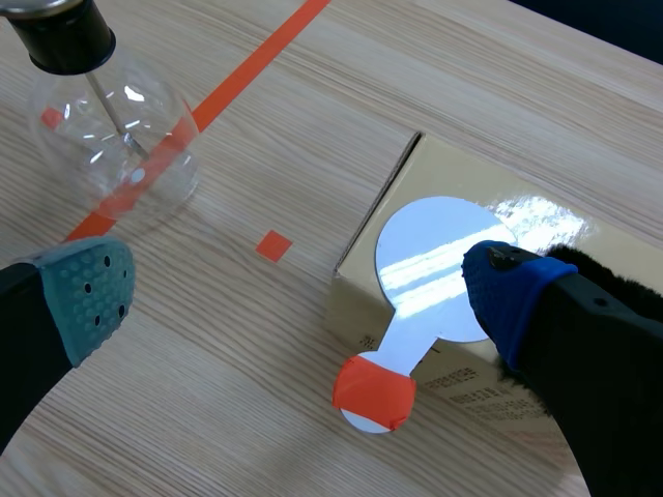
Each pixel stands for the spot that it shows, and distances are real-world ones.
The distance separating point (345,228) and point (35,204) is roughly 0.230 meters.
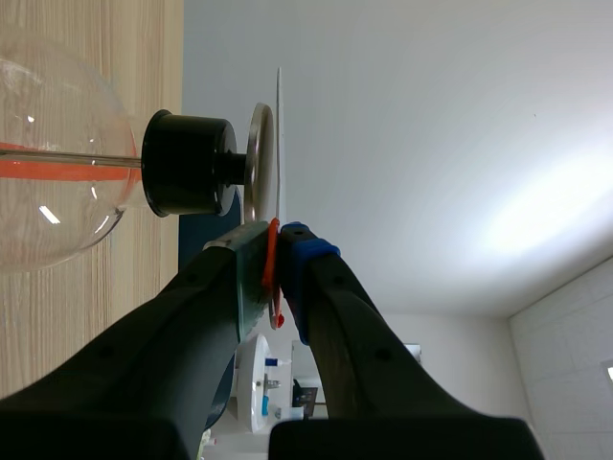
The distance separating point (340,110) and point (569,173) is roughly 0.953 meters.
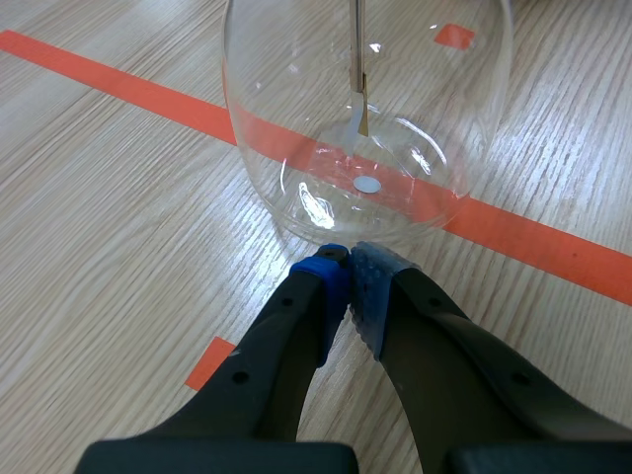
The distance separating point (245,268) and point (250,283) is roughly 0.008 meters.
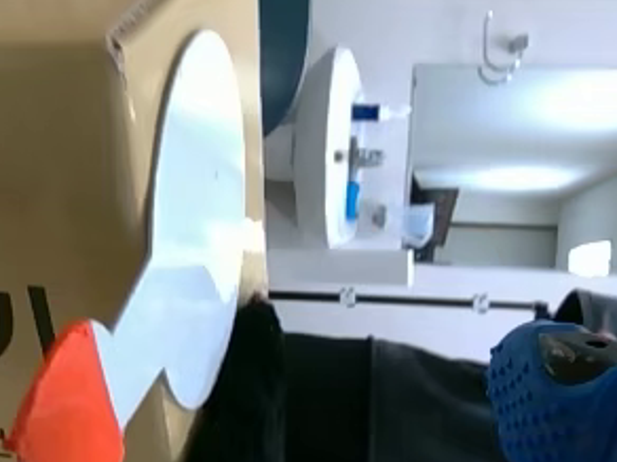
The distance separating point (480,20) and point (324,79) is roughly 0.643 meters.
